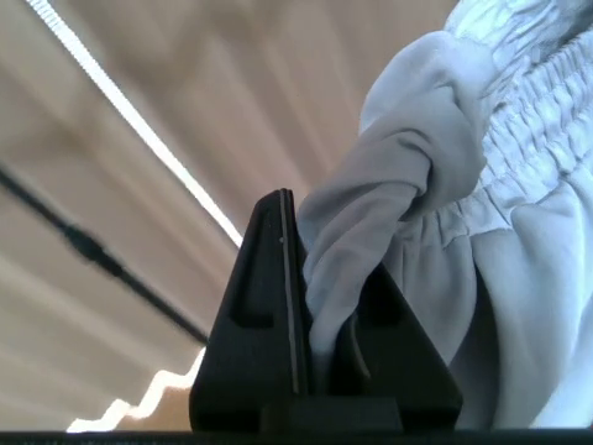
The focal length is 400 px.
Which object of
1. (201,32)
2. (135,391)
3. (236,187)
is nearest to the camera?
(201,32)

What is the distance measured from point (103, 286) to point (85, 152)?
33.3cm

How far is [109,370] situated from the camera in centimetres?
103.8

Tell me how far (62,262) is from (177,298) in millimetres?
276

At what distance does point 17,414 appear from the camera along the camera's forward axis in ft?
3.354

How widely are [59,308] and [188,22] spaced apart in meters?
0.663

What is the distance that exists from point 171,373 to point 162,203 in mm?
626

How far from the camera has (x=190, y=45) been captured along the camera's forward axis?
595mm

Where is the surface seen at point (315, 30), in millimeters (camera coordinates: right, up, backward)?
(29, 317, -662)

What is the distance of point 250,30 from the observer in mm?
617

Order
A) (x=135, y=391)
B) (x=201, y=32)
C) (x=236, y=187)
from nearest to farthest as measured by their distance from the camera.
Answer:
(x=201, y=32) < (x=236, y=187) < (x=135, y=391)

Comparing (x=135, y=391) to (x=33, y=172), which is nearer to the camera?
(x=33, y=172)

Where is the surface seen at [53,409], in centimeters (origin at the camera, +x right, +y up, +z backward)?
(-67.8, -52.3, -106.4)

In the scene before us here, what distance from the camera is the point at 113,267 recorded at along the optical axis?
1.688 feet

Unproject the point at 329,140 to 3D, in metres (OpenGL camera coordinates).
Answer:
(0.063, 0.166, -0.819)

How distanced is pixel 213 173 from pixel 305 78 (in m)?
0.244

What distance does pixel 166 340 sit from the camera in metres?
1.042

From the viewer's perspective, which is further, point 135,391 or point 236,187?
point 135,391

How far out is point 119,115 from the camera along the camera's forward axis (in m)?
0.631

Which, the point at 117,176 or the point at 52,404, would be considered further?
the point at 52,404

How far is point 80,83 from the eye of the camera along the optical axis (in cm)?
58.0

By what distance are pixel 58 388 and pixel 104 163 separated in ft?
2.308

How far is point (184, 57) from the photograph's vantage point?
60.3cm
